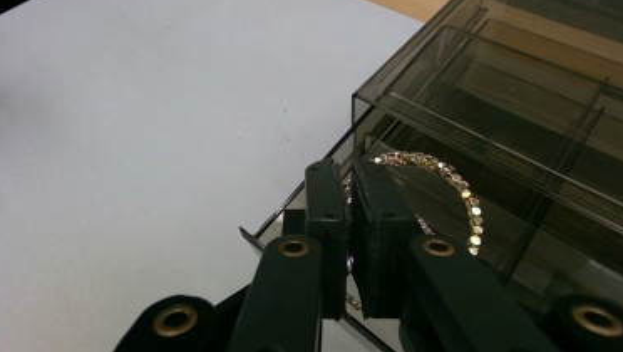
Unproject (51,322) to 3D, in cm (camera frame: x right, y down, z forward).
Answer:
(-15.0, 8.5, 20.9)

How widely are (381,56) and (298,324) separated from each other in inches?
11.33

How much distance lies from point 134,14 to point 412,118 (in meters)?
0.355

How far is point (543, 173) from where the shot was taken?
0.409 ft

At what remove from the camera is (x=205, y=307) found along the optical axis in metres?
0.061

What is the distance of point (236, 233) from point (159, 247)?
4.9 centimetres

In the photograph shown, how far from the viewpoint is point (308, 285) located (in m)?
0.062

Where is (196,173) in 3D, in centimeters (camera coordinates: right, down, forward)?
(-8.1, -0.2, 25.7)

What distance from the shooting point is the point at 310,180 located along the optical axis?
94 millimetres

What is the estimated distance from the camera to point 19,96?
0.317 metres

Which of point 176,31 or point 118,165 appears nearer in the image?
point 118,165

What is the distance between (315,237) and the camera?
7.8 centimetres

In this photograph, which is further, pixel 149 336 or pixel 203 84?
pixel 203 84

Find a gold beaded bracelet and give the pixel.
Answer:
(463, 190)

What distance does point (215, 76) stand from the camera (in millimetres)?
310

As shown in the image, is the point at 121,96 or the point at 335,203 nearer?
the point at 335,203

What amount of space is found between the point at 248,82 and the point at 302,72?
4.6 cm

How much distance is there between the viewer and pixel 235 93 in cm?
29.6
